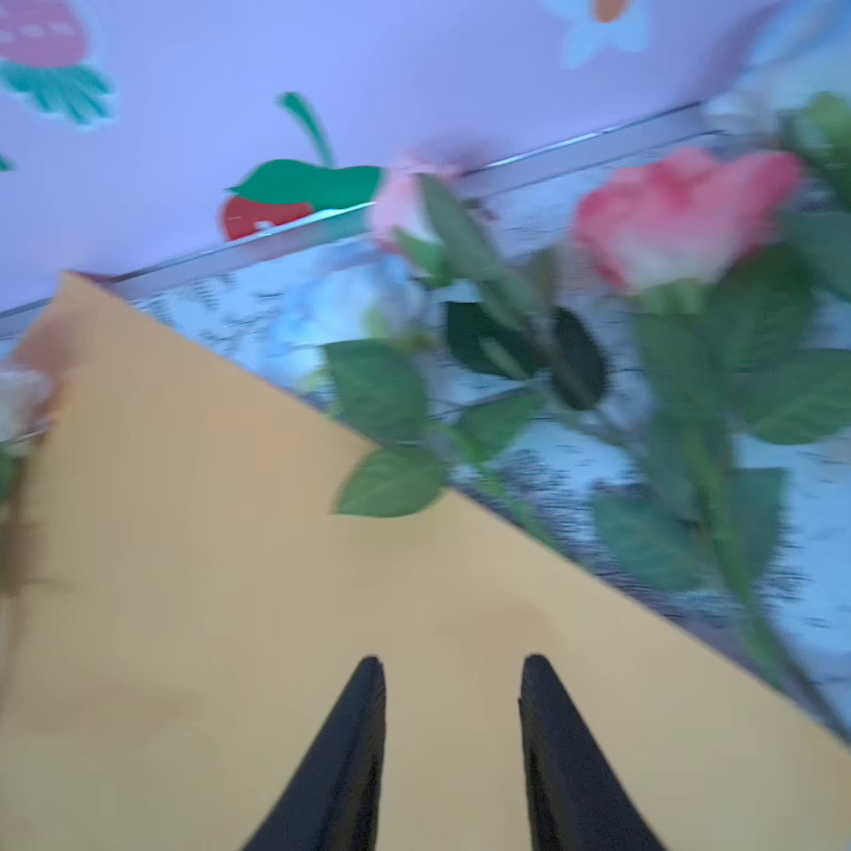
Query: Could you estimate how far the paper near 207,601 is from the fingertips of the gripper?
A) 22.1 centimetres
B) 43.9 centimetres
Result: A
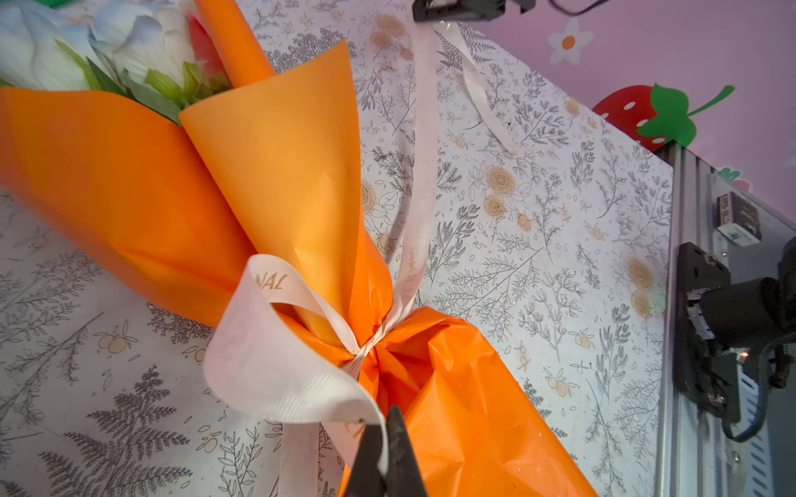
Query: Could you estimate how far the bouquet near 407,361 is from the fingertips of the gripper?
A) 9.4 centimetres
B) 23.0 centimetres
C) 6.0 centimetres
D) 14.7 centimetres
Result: A
